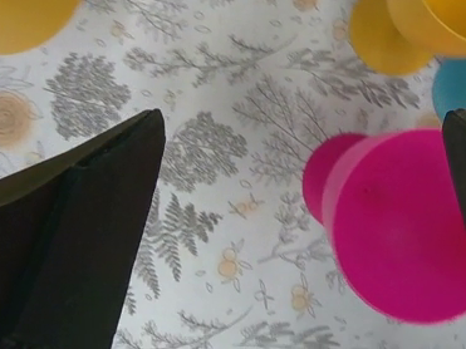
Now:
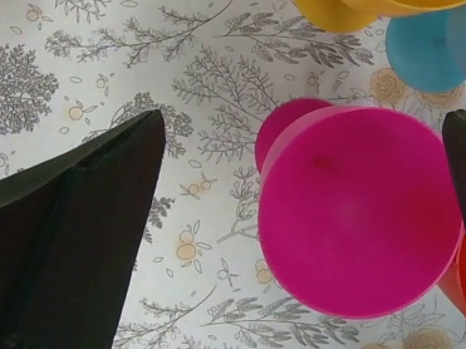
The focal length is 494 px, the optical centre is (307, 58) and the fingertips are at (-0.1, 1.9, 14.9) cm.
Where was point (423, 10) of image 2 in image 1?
out of view
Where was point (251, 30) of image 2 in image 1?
[310, 65]
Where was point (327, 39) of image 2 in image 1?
[378, 80]
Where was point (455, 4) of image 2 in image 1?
out of view
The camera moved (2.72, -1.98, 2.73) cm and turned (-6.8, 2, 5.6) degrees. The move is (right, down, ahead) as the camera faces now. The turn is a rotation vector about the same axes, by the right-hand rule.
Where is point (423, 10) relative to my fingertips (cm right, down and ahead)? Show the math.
Same point in image 1: out of view, so can't triangulate
Estimated depth ≈ 19.8 cm
Right of the camera = (x - centre x) · depth / focal length = (423 - 307) · 19.8 / 494 = 4.6 cm
Down from the camera = (y - centre y) · depth / focal length = (10 - 58) · 19.8 / 494 = -1.9 cm
Offset = (right, down, depth) - fingertips = (4.6, -1.9, 19.8) - (-0.1, 1.9, 14.9) = (4.7, -3.8, 4.9) cm
Between the fingers? no
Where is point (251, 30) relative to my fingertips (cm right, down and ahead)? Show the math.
Same point in image 1: (310, 65)
Lens distortion: small
Corrected for the turn = (310, 65) rotated by (6.8, -2, -5.6) degrees = (291, 7)
Parallax in x = 291 - 251 = 40 px
Pixels from centre = 291 - 307 = -16 px
Depth = (focal length · move right - pixels from centre · move ahead) / parallax = (494 · 2.72 - (-16) · 2.73) / 40 = (1343.68 - (-43.68)) / 40 = 1387.36 / 40 = 34.7 cm
Right of the camera = (x - centre x) · depth / focal length = (251 - 307) · 34.7 / 494 = -3.9 cm
Down from the camera = (y - centre y) · depth / focal length = (30 - 58) · 34.7 / 494 = -2.0 cm
Offset = (right, down, depth) - fingertips = (-3.9, -2.0, 34.7) - (-0.1, 1.9, 14.9) = (-3.8, -3.9, 19.8) cm
Between the fingers? no
